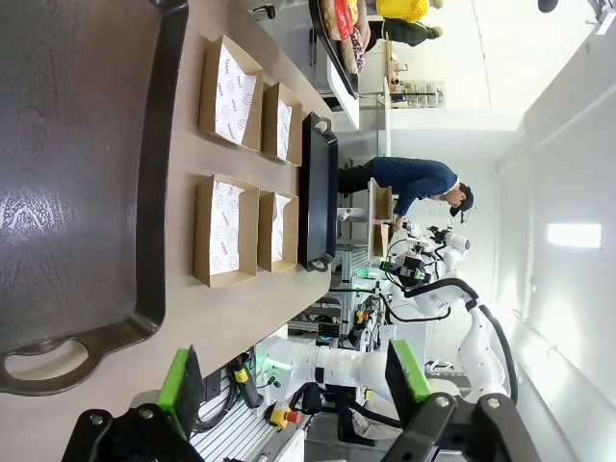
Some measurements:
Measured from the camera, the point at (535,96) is 3333 mm away.
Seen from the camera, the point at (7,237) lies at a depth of 188 mm.
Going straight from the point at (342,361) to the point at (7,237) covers 888 mm.
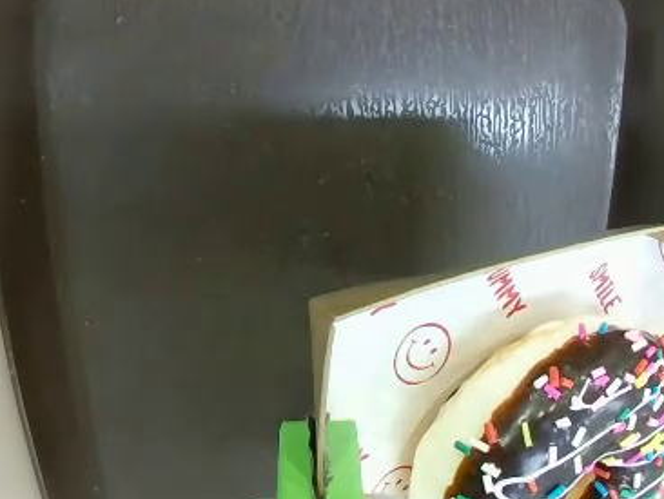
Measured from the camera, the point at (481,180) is 274 mm away.
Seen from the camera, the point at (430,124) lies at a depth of 263 mm.
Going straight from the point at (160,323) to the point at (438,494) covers 167 mm.
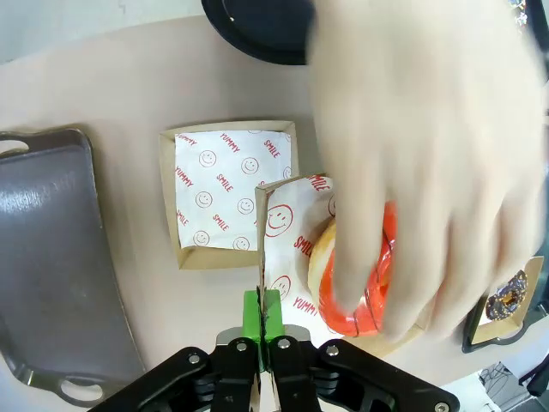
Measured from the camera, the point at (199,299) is 356 mm away.
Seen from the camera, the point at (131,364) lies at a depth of 369 mm.
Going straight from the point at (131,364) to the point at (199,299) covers 157 mm.
